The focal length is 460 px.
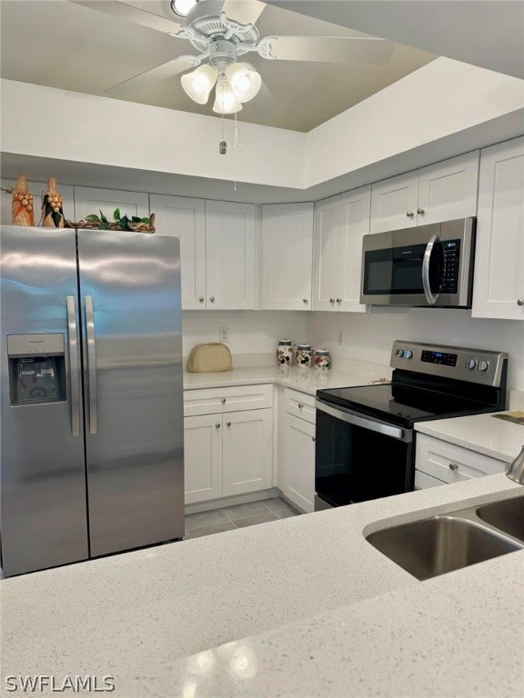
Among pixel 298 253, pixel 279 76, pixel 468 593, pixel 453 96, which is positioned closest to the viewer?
pixel 468 593

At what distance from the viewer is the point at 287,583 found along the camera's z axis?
86 centimetres

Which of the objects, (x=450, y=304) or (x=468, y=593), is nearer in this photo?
(x=468, y=593)

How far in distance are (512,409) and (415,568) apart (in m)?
1.37

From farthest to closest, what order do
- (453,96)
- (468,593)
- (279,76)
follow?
(279,76), (453,96), (468,593)

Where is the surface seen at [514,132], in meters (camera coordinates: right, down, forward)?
(1.02, -0.88, 1.88)

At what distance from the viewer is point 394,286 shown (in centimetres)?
252

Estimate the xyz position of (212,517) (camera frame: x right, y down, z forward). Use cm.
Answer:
(-33, 111, 306)

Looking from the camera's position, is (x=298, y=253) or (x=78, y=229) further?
(x=298, y=253)

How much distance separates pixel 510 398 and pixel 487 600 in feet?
5.84

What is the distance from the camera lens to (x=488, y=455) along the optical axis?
167 centimetres

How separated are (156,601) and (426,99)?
2179 mm

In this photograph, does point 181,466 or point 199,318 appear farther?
point 199,318

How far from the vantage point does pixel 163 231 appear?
3137 mm

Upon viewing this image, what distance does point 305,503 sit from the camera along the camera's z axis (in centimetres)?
295

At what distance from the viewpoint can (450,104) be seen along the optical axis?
193cm

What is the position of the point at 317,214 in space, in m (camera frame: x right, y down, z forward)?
(0.40, -0.97, 3.32)

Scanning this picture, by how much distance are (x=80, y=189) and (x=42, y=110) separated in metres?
0.58

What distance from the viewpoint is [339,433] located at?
2492 millimetres

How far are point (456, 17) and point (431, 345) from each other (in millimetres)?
1750

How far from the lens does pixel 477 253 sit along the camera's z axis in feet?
6.88

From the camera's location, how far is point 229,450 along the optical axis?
10.2 feet

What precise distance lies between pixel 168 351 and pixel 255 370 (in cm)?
113
